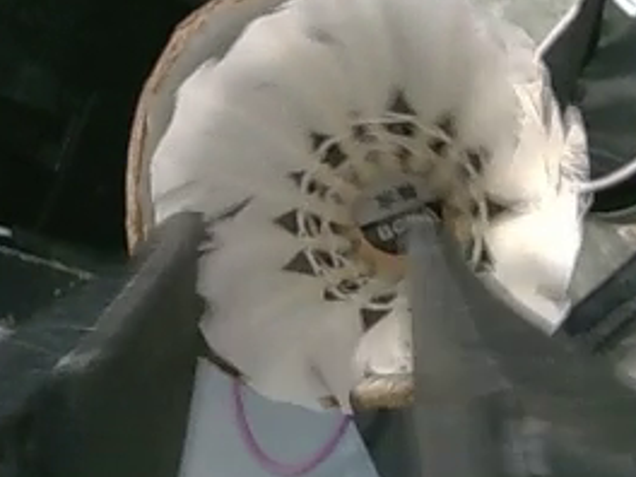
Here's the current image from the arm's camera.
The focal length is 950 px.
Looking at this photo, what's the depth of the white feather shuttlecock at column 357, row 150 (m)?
0.152 metres

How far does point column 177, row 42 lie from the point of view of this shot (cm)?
15.1 centimetres

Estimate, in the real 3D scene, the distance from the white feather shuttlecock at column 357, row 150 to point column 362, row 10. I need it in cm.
2.2 centimetres

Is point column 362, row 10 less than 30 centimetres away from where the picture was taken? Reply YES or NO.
YES

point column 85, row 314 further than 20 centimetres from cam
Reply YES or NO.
NO

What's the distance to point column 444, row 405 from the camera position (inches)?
3.7 inches

